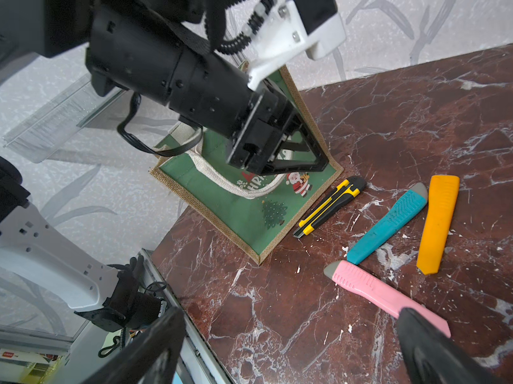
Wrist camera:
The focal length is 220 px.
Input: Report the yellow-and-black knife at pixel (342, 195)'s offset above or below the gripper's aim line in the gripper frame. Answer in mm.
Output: down 91 millimeters
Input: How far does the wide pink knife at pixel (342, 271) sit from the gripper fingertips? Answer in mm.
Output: 242 millimeters
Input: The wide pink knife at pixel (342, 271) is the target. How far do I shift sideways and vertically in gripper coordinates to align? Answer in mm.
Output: right 76 millimeters / down 149 millimeters
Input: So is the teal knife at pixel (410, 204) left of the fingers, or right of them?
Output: right
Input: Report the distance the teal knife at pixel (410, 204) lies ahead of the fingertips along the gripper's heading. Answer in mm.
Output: 219 millimeters
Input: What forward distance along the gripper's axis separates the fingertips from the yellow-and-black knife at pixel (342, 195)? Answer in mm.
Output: 288 millimeters
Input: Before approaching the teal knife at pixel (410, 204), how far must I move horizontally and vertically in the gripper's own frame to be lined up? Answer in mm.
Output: right 178 millimeters / down 70 millimeters
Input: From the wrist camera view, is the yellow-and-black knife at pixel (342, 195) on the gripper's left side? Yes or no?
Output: no
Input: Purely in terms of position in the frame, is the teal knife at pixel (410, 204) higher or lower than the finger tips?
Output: higher
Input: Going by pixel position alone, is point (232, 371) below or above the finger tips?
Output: below
